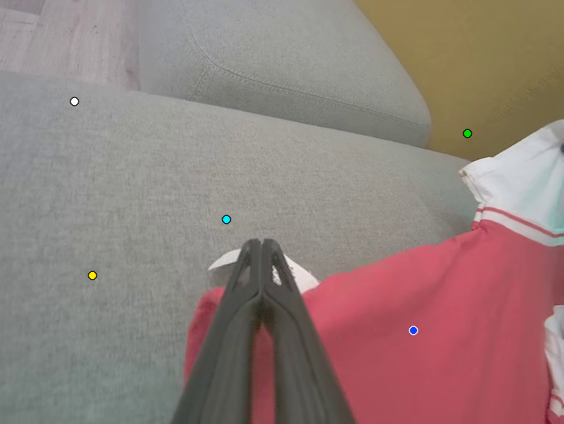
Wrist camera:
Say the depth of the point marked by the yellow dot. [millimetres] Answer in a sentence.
The camera is 136 millimeters from the point marked by the yellow dot.

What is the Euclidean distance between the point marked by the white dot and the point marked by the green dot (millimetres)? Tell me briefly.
Around 739 millimeters.

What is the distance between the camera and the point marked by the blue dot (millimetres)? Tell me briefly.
Depth: 189 millimeters.

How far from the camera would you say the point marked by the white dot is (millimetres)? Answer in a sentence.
It's roughly 201 millimeters from the lens.

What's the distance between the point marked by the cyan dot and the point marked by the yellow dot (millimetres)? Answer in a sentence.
That's roughly 85 millimeters.

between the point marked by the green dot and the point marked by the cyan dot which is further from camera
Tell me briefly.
Farther: the point marked by the green dot

